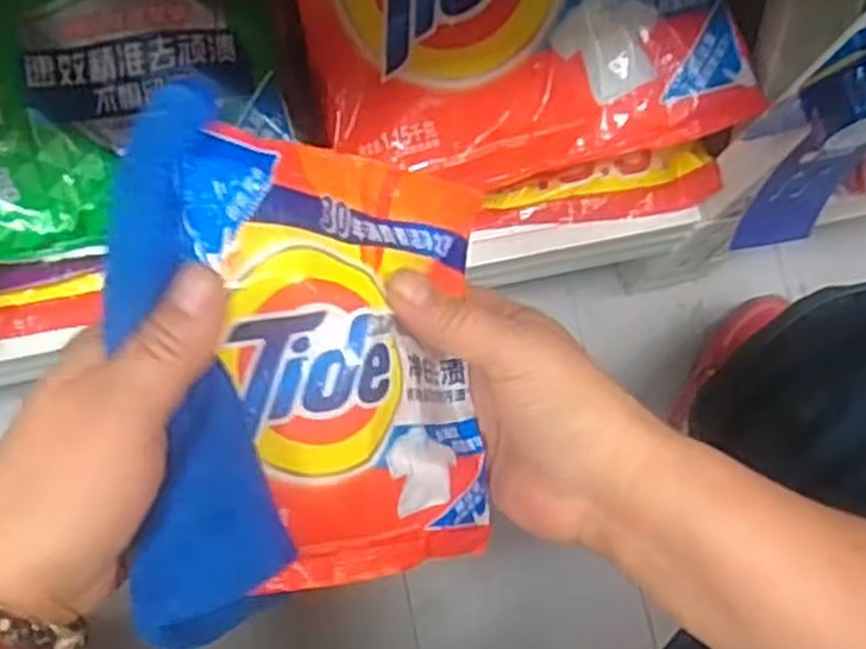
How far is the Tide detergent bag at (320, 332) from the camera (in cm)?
34.4
